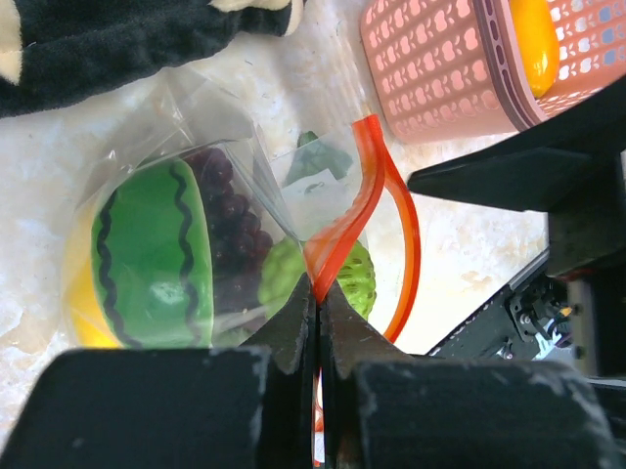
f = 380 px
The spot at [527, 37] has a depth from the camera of 417 mm.
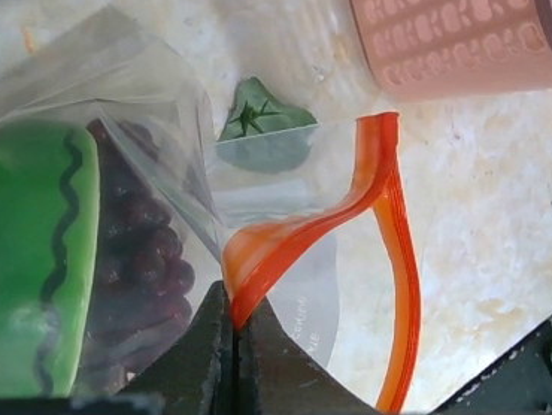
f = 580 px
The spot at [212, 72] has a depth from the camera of 362 mm.
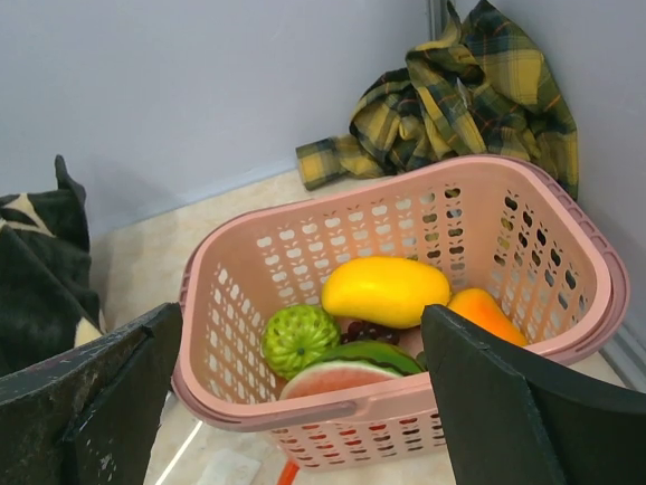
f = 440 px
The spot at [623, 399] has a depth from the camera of 69 mm.
